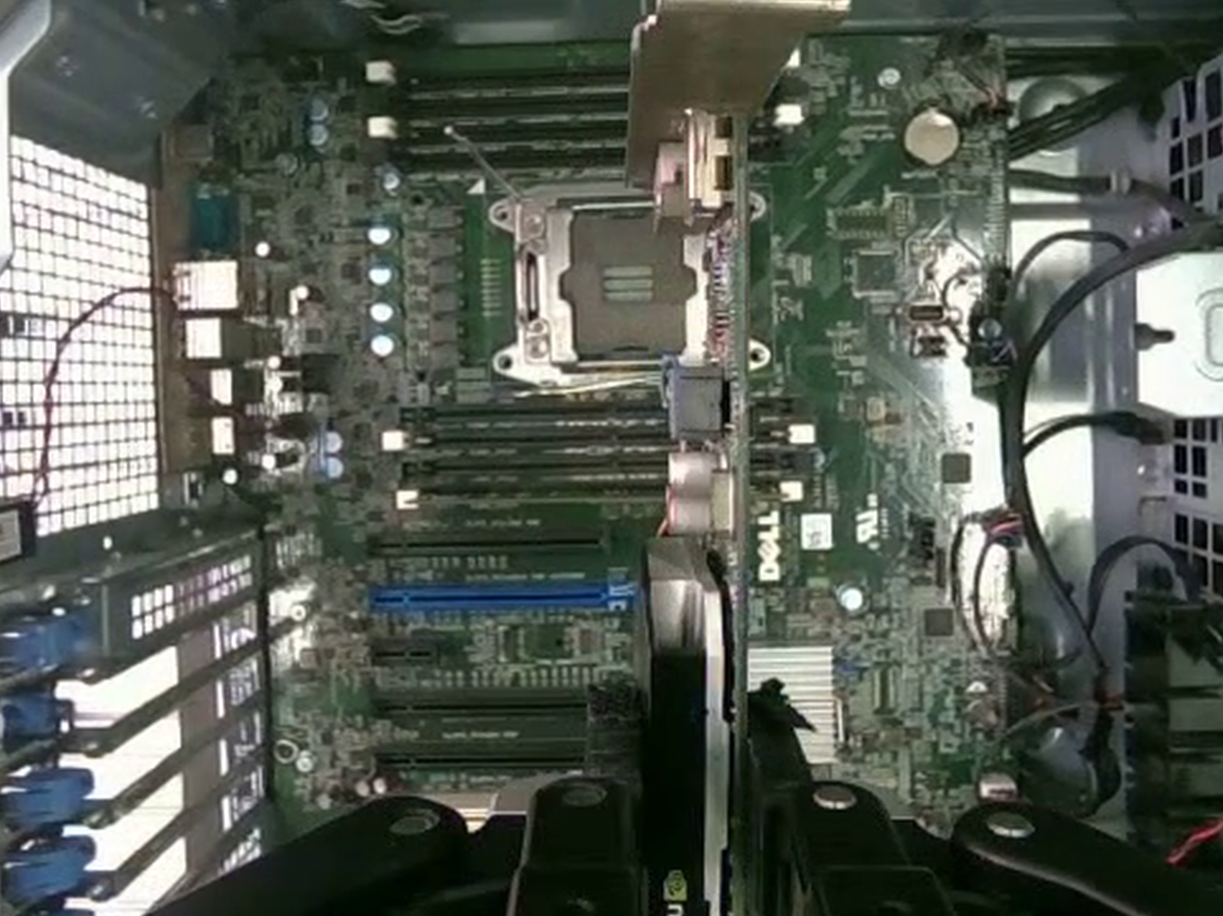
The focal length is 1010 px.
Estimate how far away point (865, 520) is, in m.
0.375
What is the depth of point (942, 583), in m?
0.374
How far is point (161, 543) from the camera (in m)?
0.334
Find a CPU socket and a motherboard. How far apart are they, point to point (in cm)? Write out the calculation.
CPU socket: at (611, 281), depth ≈ 37.3 cm
Motherboard: at (481, 311), depth ≈ 37.6 cm
Offset in the image plane ≈ 5.0 cm
Depth offset = 37.6 - 37.3 = 0.3 cm
Total distance = √(offset in the image plane² + depth offset²) = √(5.0² + 0.3²) = 5.0 cm
